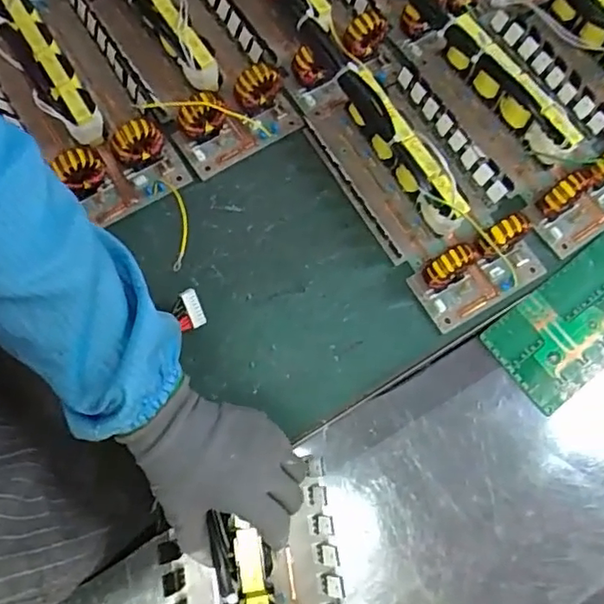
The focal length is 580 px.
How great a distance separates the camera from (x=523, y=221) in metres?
0.554

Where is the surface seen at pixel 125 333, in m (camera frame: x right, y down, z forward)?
(-0.116, 0.021, 0.377)

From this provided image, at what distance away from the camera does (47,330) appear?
347mm

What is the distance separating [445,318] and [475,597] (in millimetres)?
246

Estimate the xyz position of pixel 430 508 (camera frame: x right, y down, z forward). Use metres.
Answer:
(0.115, 0.185, 0.518)

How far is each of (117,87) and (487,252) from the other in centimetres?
43.2

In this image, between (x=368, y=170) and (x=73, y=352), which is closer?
(x=73, y=352)

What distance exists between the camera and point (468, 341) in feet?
1.845

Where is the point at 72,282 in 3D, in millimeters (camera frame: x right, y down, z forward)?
(-137, -12, 343)

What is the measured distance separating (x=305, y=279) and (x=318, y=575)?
26.9cm

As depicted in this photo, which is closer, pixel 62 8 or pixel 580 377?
pixel 580 377

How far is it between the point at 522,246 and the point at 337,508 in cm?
31.9

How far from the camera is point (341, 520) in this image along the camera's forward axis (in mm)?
505

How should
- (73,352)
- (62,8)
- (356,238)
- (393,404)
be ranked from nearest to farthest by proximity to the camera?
(73,352), (393,404), (356,238), (62,8)

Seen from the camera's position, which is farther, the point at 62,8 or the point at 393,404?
the point at 62,8

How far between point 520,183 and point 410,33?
0.720ft

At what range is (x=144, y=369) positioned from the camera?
14.43 inches

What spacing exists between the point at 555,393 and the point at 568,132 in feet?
0.850

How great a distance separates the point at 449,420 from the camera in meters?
0.539

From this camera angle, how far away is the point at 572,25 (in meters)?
0.676

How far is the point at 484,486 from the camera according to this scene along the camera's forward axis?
0.524 meters

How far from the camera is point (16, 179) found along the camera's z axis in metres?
0.317

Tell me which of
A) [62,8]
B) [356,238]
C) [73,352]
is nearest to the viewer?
[73,352]
